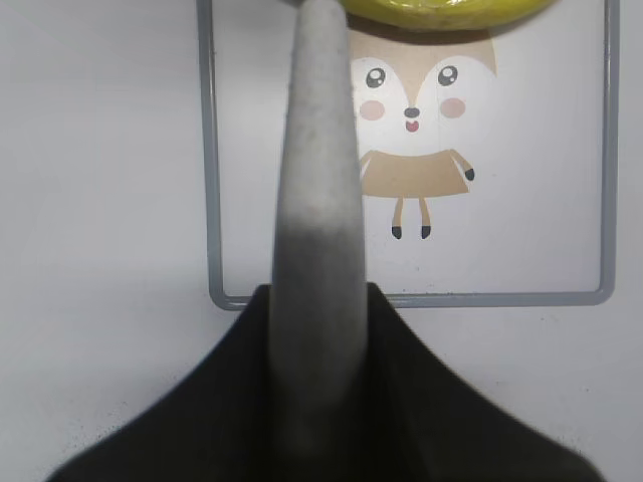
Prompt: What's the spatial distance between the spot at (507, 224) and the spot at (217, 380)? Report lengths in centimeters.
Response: about 22.7 centimetres

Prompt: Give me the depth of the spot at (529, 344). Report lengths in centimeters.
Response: about 28.1 centimetres

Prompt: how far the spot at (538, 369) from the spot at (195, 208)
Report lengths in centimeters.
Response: about 21.4 centimetres

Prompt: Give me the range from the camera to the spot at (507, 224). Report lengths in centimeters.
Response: about 27.1 centimetres

